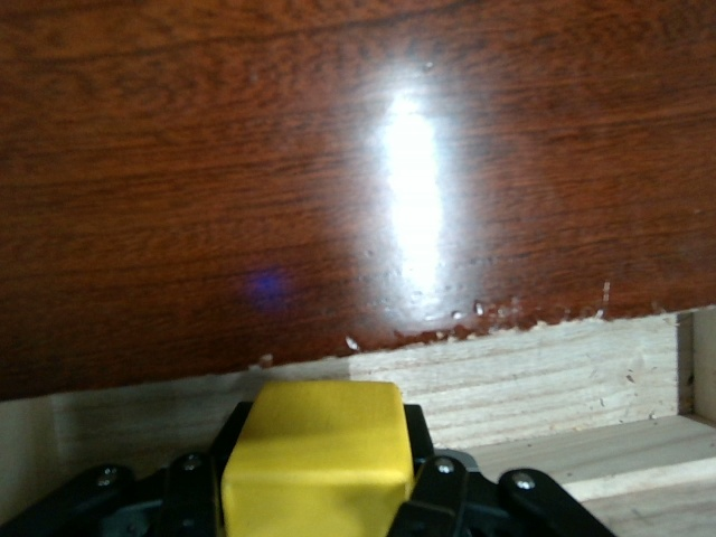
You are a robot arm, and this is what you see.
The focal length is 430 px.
Between the spot at pixel (591,470) and the spot at pixel (575,24), the one that lies farther from the camera is the spot at pixel (591,470).
Measured from the camera, the spot at pixel (137,463) is 0.180 meters away.
Between the spot at pixel (565,37) and the spot at pixel (404,363), the one that comes first in depth is the spot at pixel (565,37).
In the real scene, the spot at pixel (565,37) and the spot at pixel (404,363) are separated by 0.137 meters, point to point.
The spot at pixel (133,239) has a depth from the camera of 0.096 meters.
